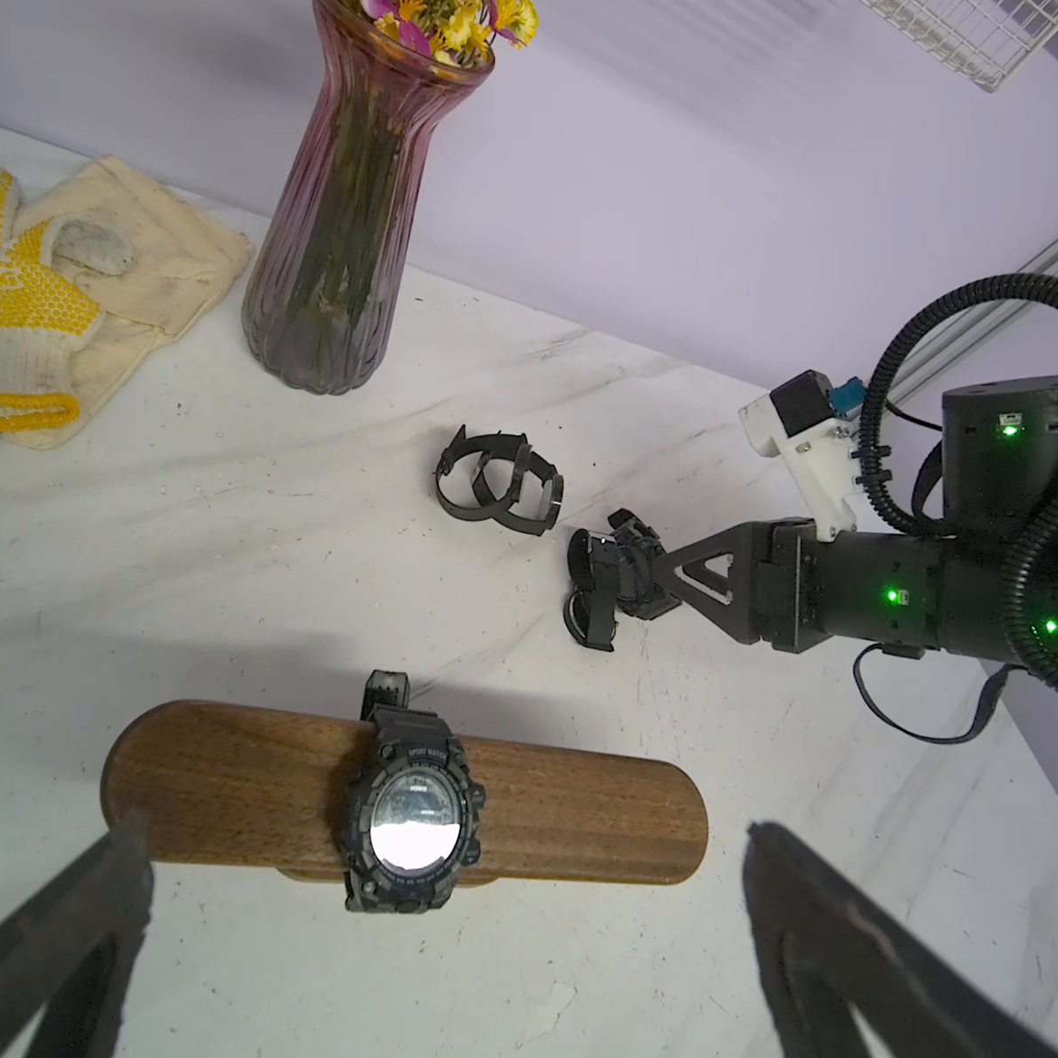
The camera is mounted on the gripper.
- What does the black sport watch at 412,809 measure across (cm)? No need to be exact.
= 5
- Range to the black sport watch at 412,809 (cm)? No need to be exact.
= 21
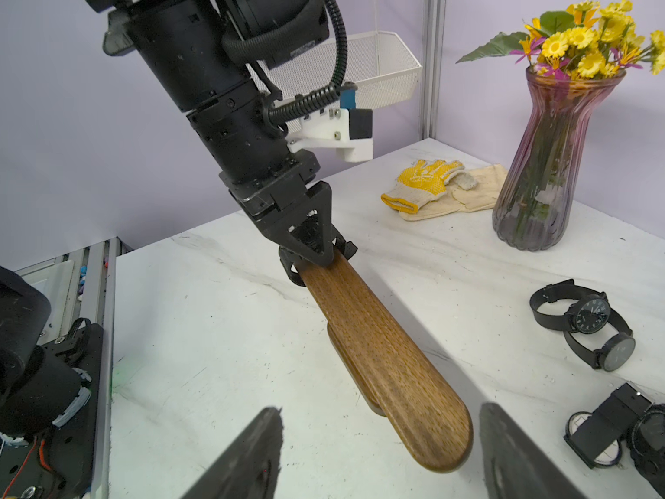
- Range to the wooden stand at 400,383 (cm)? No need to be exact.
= 21
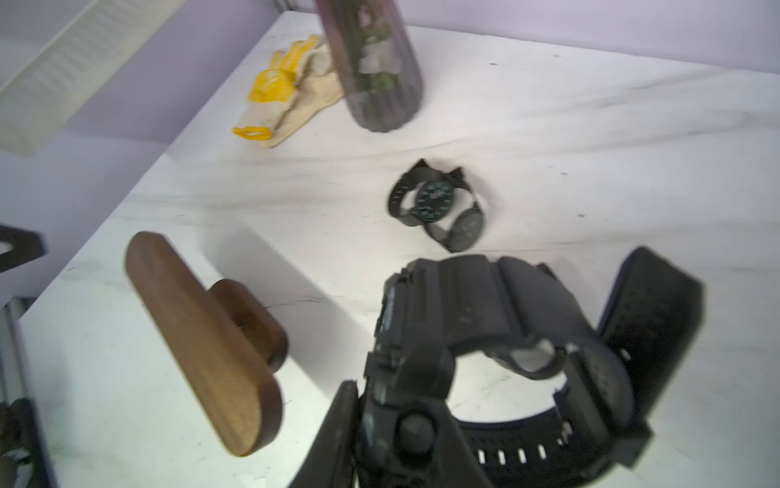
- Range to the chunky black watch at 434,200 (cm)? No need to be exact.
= 25
